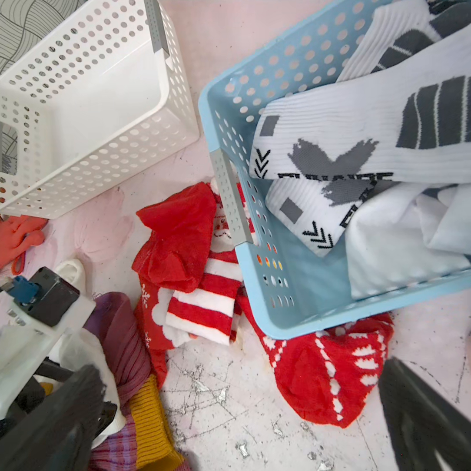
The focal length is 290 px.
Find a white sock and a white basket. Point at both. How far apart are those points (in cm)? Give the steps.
White sock: at (447, 89), depth: about 18.4 cm
White basket: at (94, 98), depth: about 45.9 cm
Gap across the image: about 36.8 cm
Depth gap = 45.9 - 18.4 = 27.5 cm
Distance = sqrt(gap across the image^2 + depth gap^2) = sqrt(36.8^2 + 27.5^2) = 45.9 cm
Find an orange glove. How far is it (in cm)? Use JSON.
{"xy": [16, 234], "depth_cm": 44.3}
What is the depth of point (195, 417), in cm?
28.9
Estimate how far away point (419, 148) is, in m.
0.193
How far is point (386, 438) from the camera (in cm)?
22.4
